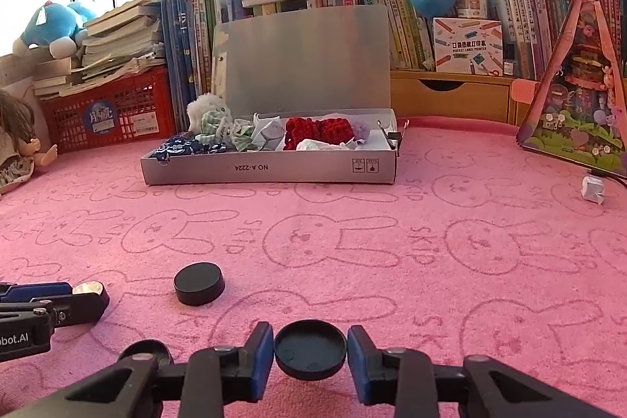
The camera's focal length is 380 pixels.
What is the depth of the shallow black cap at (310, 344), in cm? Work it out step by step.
True span ≈ 2.6 cm
Endpoints: (310, 319), (310, 380)
Apparent span = 380 − 319 = 61 px
Distance = focal length × true span / apparent span = 380 × 2.6 / 61 = 16.2 cm
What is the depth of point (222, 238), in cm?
29.9
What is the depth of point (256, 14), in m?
0.585
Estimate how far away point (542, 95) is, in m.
0.407
